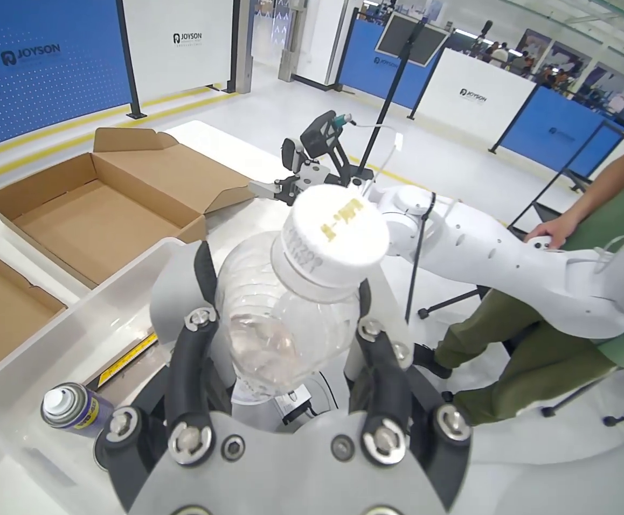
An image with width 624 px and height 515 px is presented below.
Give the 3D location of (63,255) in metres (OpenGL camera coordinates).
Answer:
(-0.441, 0.006, -0.416)

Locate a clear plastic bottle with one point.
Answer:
(272,324)

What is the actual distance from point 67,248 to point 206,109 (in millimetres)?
3118

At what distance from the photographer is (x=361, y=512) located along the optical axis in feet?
0.16

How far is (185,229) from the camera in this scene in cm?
45.1

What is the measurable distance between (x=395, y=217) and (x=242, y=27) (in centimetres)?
401.3

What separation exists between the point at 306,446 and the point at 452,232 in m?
0.38

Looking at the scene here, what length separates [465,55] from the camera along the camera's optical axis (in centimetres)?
382.1

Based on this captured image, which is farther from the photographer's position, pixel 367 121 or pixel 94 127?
pixel 367 121

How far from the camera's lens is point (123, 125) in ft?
7.19

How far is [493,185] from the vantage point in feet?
11.24

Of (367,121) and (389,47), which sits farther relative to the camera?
(367,121)

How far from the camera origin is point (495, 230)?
1.242 feet

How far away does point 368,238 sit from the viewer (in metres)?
0.08

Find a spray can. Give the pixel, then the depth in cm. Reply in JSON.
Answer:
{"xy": [68, 405], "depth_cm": 21.2}

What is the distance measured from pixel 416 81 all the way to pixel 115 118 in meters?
4.33

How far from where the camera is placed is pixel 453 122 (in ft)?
14.34

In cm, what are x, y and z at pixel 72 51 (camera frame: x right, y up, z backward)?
(-176.0, 153.4, -166.8)
